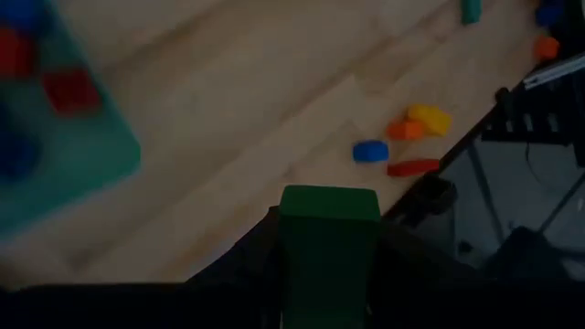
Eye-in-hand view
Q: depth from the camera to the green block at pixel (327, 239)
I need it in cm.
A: 7.7 cm.
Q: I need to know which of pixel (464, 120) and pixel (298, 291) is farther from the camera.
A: Pixel (464, 120).
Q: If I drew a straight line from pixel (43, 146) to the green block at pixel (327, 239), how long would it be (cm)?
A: 28.6 cm.
